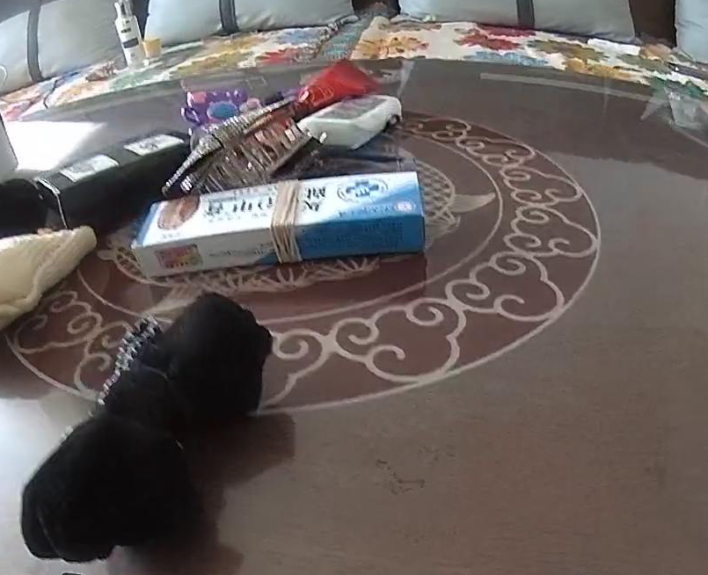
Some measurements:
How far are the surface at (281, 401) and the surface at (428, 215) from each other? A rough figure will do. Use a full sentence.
The estimated distance from the surface at (428, 215) to the surface at (281, 401) is 14 centimeters.

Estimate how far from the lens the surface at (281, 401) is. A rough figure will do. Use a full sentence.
The distance from the camera to the surface at (281, 401) comes out to 20 centimeters.

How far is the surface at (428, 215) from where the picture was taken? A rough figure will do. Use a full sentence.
The surface at (428, 215) appears at a camera distance of 29 centimeters.

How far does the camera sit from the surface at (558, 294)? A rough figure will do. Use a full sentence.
The scene depth at the surface at (558, 294) is 24 centimeters.

